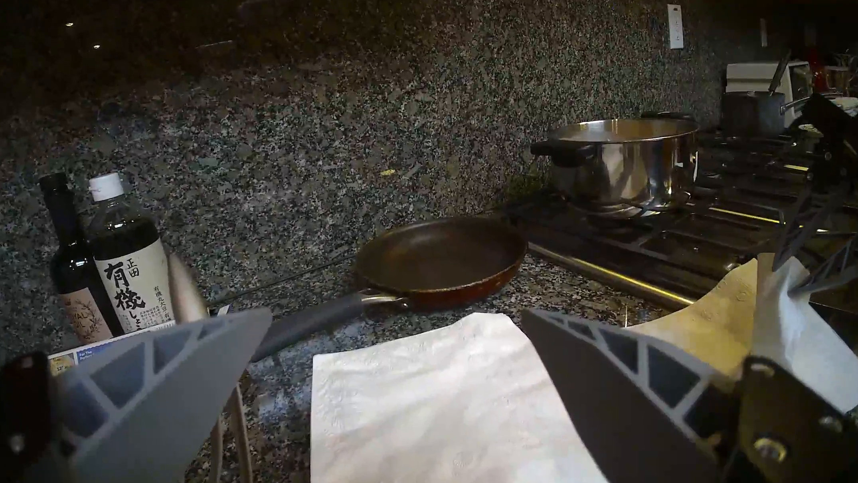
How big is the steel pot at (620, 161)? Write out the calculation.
Physical span ~ 19.1 cm
Opposite edges: (549, 177), (697, 158)
Apparent span = sqrt((697 - 549)**2 + (177 - 158)**2) = 149 px
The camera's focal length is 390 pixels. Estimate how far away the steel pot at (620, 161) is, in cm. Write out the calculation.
Distance = focal length * physical span / apparent span = 390 * 19.1 / 149 = 50.0 cm
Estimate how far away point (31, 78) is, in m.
0.362
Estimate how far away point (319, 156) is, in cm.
53.8
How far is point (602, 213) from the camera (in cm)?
49.3
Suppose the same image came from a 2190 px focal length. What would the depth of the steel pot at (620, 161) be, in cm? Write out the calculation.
Distance = focal length * physical span / apparent span = 2190 * 19.1 / 149 = 280.7 cm
